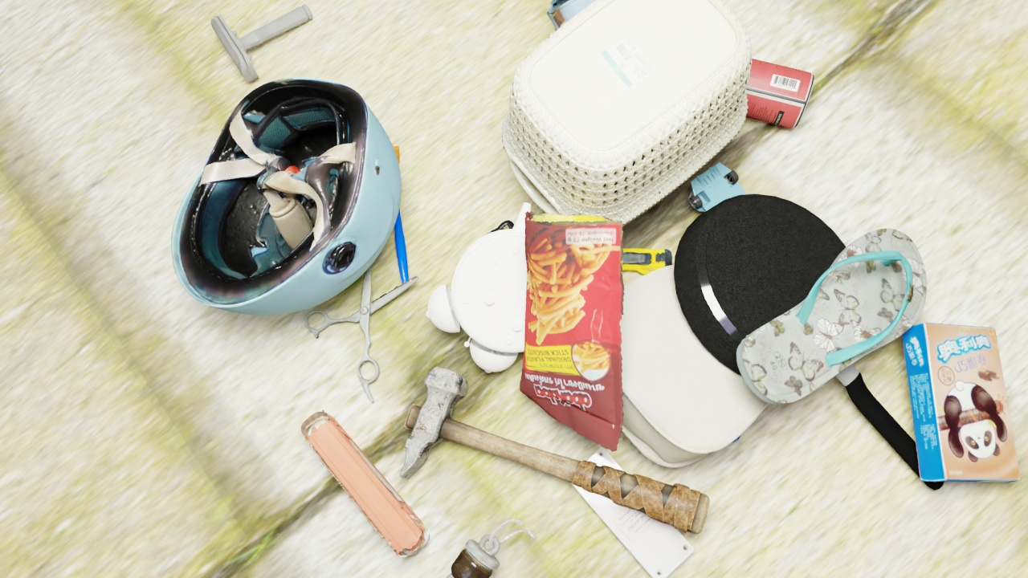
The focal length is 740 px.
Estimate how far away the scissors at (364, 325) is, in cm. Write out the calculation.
Edges: (416, 276), (370, 402)
True size across the view ≈ 15.0 cm
Size in pixels = √((416 - 370)² + (402 - 276)²) = 134 px
Depth = focal length × true size / size in pixels = 740 × 15.0 / 134 = 82.8 cm
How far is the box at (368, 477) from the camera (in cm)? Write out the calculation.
Edges: (309, 416), (419, 549)
True size across the view ≈ 18.1 cm
Size in pixels = √((419 - 309)² + (549 - 416)²) = 173 px
Depth = focal length × true size / size in pixels = 740 × 18.1 / 173 = 77.4 cm
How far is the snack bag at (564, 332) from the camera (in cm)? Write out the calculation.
Edges: (579, 216), (579, 434)
True size across the view ≈ 20.6 cm
Size in pixels = 434 - 216 = 218 px
Depth = focal length × true size / size in pixels = 740 × 20.6 / 218 = 69.9 cm
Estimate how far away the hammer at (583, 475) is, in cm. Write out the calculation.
Edges: (406, 440), (708, 498)
True size across the view ≈ 31.3 cm
Size in pixels = √((708 - 406)² + (498 - 440)²) = 308 px
Depth = focal length × true size / size in pixels = 740 × 31.3 / 308 = 75.2 cm
